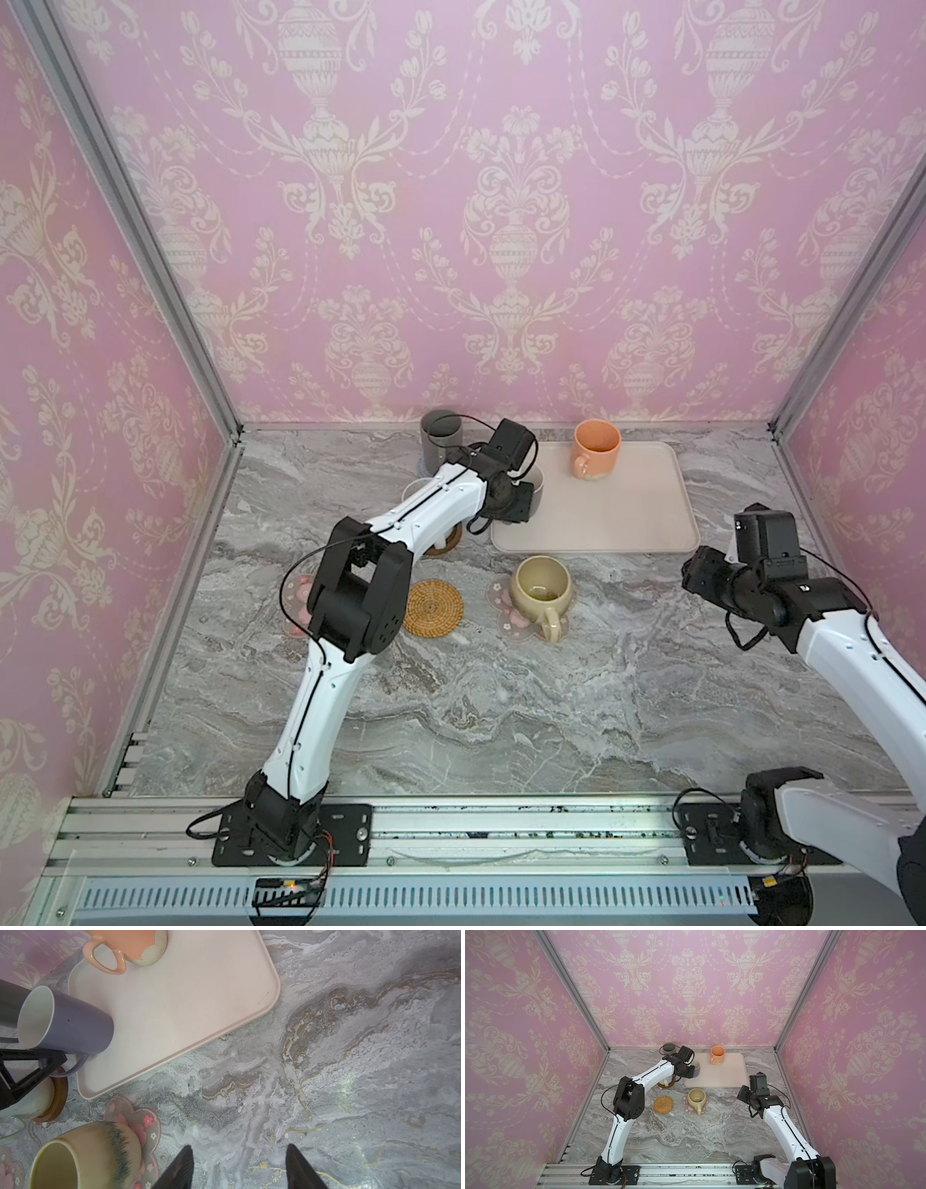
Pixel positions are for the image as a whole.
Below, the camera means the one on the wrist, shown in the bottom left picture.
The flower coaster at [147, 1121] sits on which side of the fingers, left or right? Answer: Left, that's it.
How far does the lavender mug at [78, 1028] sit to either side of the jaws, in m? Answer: Close to 0.237 m left.
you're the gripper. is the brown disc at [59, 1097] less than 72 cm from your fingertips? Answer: yep
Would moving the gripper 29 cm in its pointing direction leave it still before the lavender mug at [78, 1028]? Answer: nope
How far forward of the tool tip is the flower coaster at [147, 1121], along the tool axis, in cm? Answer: Around 13.5 cm to go.
